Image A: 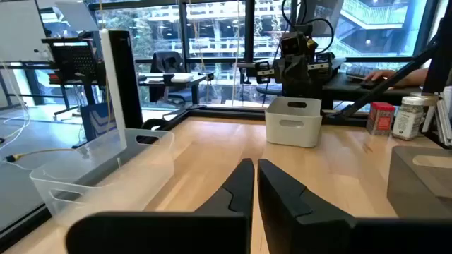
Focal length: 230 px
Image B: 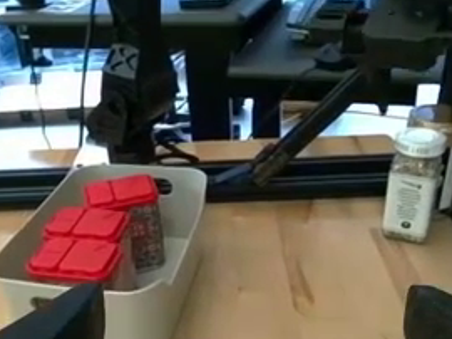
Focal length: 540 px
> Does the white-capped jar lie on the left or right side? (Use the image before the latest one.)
right
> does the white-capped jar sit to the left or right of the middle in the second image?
right
